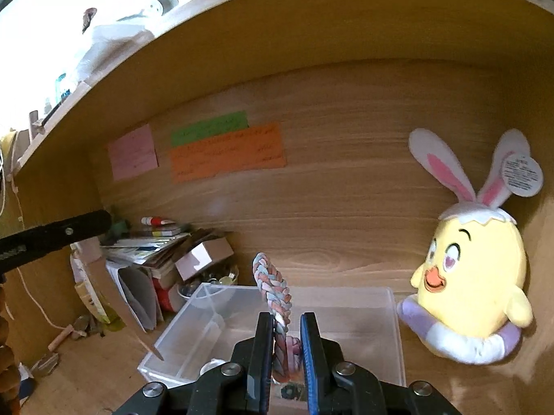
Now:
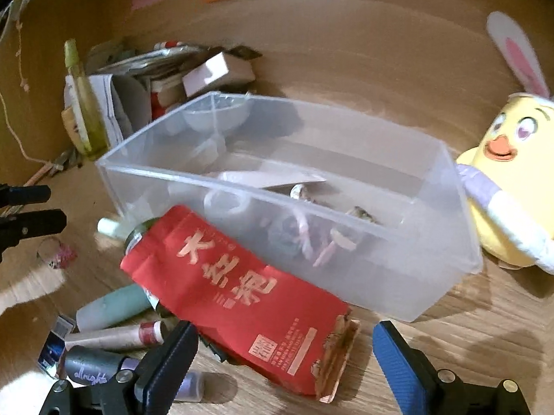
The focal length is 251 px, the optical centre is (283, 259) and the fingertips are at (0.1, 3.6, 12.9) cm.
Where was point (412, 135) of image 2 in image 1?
[365, 290]
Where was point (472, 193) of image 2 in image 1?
[413, 331]
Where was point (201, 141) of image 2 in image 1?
[206, 322]
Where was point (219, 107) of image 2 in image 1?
[212, 293]
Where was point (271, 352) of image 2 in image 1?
out of view
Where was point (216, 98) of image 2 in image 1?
[209, 289]
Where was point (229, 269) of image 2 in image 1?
out of view
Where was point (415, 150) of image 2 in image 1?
[369, 301]
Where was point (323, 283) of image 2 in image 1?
out of view
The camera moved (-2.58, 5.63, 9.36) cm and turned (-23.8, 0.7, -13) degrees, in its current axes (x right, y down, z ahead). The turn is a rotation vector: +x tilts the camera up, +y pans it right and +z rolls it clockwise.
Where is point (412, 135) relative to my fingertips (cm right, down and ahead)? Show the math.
Same point in image 1: (365, 290)
Lens distortion: too large to triangulate
Depth by eye ≈ 19.3 cm
Right of the camera ≈ 12.2 cm
Down from the camera ≈ -11.8 cm
Offset = (right, down, depth) − fingertips = (12.2, -11.8, 19.3) − (0.1, 3.6, 12.9) = (12.1, -15.4, 6.4) cm
Between the fingers? no
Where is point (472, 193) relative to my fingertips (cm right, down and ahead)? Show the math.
Same point in image 1: (413, 331)
Lens distortion: too large to triangulate
Depth by eye ≈ 15.4 cm
Right of the camera ≈ 15.1 cm
Down from the camera ≈ -5.3 cm
Offset = (right, down, depth) − fingertips = (15.1, -5.3, 15.4) − (0.1, 3.6, 12.9) = (15.0, -8.9, 2.5) cm
Between the fingers? no
